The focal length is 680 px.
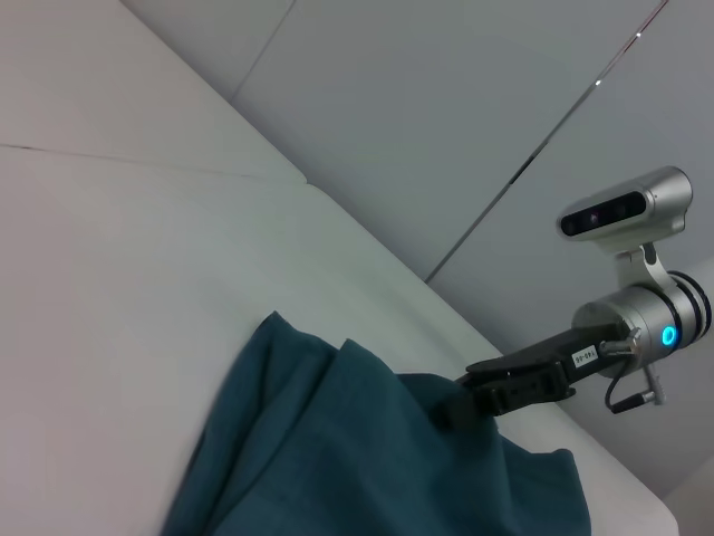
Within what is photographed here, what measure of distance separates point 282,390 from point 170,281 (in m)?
0.111

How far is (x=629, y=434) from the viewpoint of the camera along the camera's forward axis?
825mm

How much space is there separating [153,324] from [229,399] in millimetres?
66

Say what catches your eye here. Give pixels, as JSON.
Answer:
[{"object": "shirt", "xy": [336, 448]}]

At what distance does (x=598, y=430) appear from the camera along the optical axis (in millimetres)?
834

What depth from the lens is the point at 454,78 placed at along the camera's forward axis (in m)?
0.856

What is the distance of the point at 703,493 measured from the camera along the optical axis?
0.809m

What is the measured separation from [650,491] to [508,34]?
0.558 meters

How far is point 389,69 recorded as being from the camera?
2.909 ft

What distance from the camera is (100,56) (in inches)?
29.79

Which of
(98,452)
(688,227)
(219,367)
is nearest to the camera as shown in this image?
(98,452)

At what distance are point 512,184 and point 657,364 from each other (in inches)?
10.69

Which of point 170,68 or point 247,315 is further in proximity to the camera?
point 170,68

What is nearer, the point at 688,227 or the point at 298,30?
the point at 688,227

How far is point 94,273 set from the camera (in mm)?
414

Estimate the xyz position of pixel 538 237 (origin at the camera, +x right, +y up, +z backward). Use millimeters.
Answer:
(232, 44, -840)

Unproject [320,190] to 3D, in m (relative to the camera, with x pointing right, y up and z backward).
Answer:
(-0.040, 0.115, -0.946)

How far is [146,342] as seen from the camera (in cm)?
39.2
